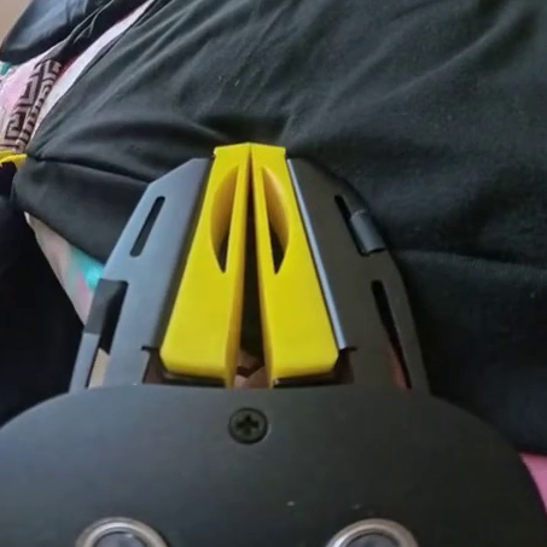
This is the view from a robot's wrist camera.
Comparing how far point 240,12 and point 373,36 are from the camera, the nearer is point 373,36.
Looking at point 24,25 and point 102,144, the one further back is point 24,25.
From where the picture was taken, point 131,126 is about 18 centimeters away.
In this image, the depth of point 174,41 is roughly 22 centimeters.
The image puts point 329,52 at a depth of 16 centimeters.
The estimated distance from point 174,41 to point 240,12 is 6 centimeters.
